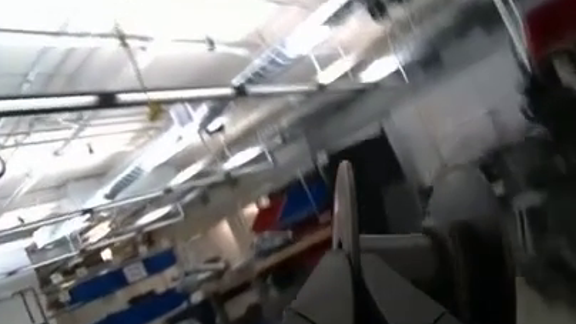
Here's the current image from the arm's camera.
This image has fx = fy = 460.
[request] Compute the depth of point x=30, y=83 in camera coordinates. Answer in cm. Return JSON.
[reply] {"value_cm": 400.1}
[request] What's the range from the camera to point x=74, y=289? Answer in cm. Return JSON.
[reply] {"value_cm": 536.6}
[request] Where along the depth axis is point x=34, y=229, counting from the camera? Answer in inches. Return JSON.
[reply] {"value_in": 219.4}
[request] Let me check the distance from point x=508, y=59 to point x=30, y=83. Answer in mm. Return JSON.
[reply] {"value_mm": 4584}
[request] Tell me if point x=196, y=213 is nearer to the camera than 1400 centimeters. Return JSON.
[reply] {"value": true}
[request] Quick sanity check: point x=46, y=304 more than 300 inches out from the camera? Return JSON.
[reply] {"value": false}
